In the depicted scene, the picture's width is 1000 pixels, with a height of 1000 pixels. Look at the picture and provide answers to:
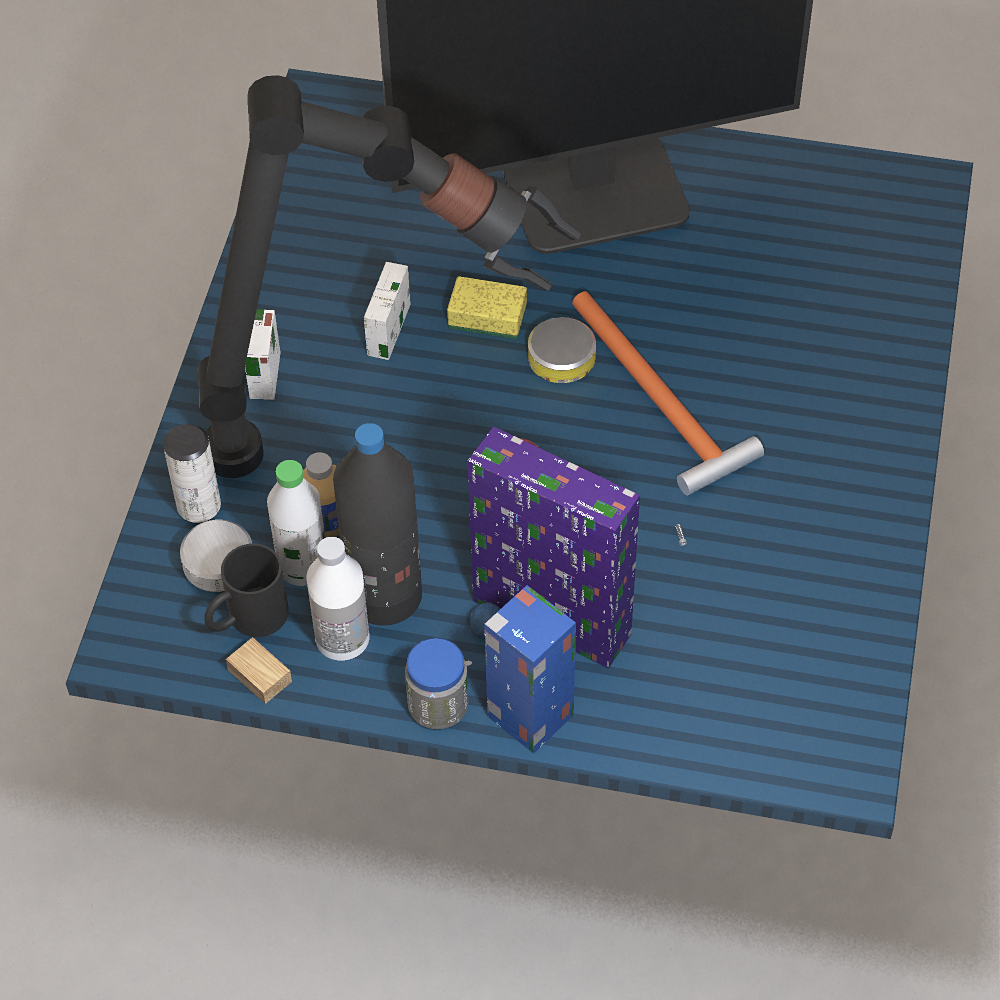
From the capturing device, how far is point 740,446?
9.198 feet

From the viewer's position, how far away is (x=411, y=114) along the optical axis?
2862 millimetres

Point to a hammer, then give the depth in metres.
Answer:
(670, 405), 2.843 metres

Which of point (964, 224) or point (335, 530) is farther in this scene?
point (964, 224)

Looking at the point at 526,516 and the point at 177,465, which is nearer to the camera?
the point at 526,516

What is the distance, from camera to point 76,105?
439.4 cm

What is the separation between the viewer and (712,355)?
2.919 metres

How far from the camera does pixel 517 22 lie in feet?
9.139

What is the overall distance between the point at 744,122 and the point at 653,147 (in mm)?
1279

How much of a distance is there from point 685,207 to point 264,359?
61.6 cm

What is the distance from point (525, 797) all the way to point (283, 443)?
912 millimetres

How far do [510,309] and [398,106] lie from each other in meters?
0.289

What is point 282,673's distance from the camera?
262.9 centimetres

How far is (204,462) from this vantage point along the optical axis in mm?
2693

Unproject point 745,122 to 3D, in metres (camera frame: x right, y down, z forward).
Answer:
(0.460, -0.708, 4.346)

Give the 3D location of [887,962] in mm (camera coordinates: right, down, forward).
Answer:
(563, 672, 3367)

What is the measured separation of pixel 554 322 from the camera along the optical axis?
290.8 centimetres

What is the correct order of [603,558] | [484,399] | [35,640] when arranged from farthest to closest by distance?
1. [35,640]
2. [484,399]
3. [603,558]
